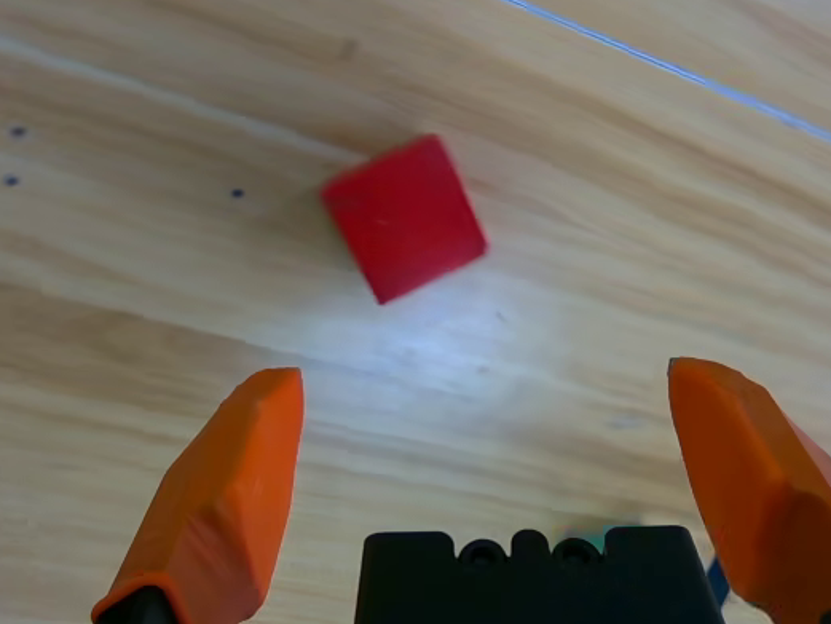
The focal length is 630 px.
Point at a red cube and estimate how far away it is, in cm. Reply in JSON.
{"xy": [402, 211], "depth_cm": 19.2}
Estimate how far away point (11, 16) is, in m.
0.191
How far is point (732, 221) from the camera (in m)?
0.256
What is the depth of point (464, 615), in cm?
7.0
